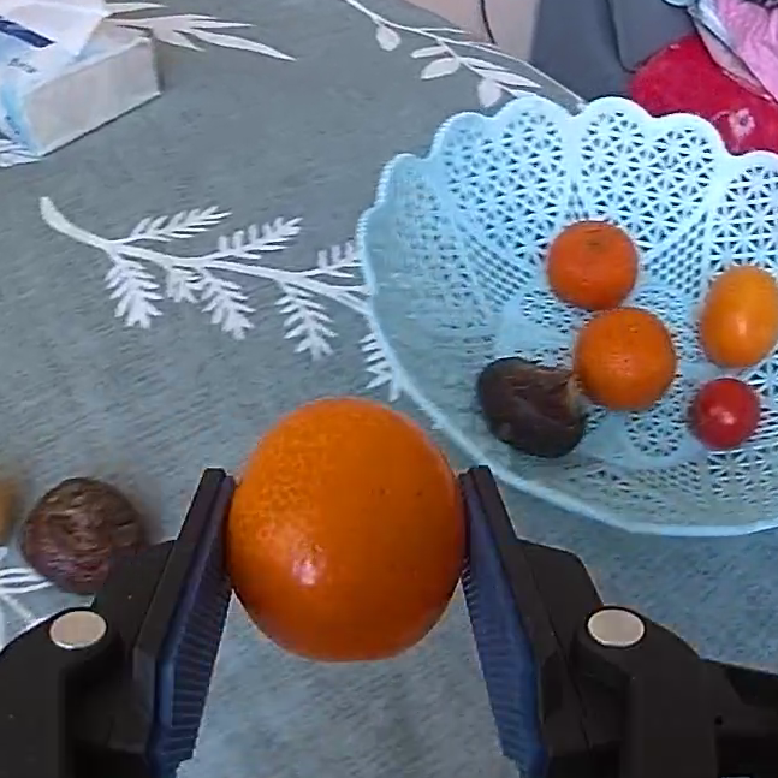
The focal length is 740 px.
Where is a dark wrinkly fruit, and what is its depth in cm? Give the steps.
Position in the image: (530, 404)
Opposite edges: (520, 450), (541, 364)
Apparent span = √((541 - 520)² + (450 - 364)²) = 89 px
Physical span ≈ 3.0 cm
Depth = focal length · physical span / apparent span = 740 · 3.0 / 89 = 24.9 cm
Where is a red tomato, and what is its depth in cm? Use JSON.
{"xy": [724, 415], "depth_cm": 24.3}
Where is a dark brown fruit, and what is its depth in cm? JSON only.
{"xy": [83, 523], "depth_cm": 20.9}
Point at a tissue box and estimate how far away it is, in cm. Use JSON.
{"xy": [16, 78], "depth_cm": 35.8}
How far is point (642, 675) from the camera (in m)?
0.07
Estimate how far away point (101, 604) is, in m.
0.08
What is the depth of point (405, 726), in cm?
18.4
